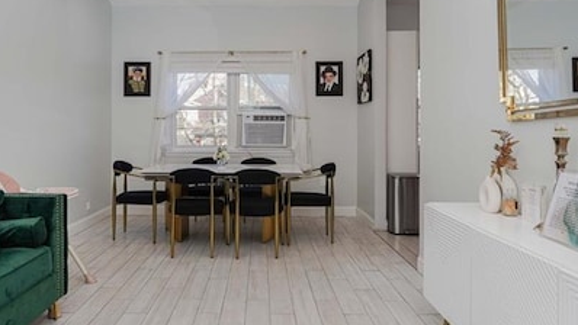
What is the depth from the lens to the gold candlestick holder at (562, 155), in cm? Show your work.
Edges: (555, 135), (559, 175)
Real span across the view ≈ 17.7 cm
Span in the image = √((559 - 555)² + (175 - 135)²) = 40 px
Focal length ≈ 410 px
Depth = focal length × real span / span in the image = 410 × 17.7 / 40 = 181.4 cm
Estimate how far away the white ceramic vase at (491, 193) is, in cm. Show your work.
Edges: (490, 173), (490, 213)
Real span across the view ≈ 21.1 cm
Span in the image = 213 - 173 = 40 px
Depth = focal length × real span / span in the image = 410 × 21.1 / 40 = 216.3 cm
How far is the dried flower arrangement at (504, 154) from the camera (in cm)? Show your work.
Edges: (497, 129), (497, 174)
Real span across the view ≈ 24.1 cm
Span in the image = 174 - 129 = 45 px
Depth = focal length × real span / span in the image = 410 × 24.1 / 45 = 219.6 cm
